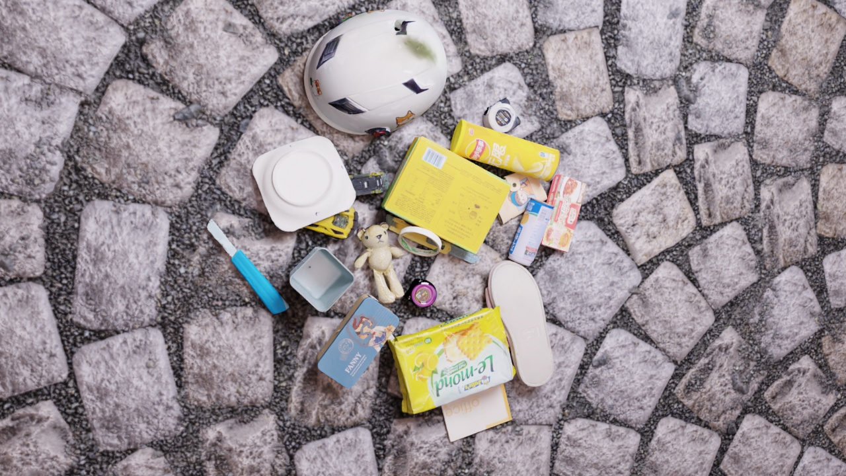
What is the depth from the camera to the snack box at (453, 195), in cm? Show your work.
Edge pixels: (397, 170), (494, 220)
True size across the view: about 21.4 cm
Apparent size = sqrt((494 - 397)^2 + (220 - 170)^2) = 109 px
Focal length: about 610 px
Distance = focal length * true size / apparent size = 610 * 21.4 / 109 = 119.8 cm
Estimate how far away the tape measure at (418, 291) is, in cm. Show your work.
Edge pixels: (410, 285), (435, 300)
True size across the view: about 5.9 cm
Apparent size = sqrt((435 - 410)^2 + (300 - 285)^2) = 29 px
Distance = focal length * true size / apparent size = 610 * 5.9 / 29 = 124.1 cm
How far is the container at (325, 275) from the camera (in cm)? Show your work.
Edge pixels: (301, 260), (340, 297)
True size across the view: about 10.0 cm
Apparent size = sqrt((340 - 301)^2 + (297 - 260)^2) = 54 px
Distance = focal length * true size / apparent size = 610 * 10.0 / 54 = 113.0 cm
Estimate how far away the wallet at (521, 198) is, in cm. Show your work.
Edge pixels: (498, 215), (544, 189)
True size across the view: about 11.0 cm
Apparent size = sqrt((544 - 498)^2 + (215 - 189)^2) = 53 px
Distance = focal length * true size / apparent size = 610 * 11.0 / 53 = 126.6 cm
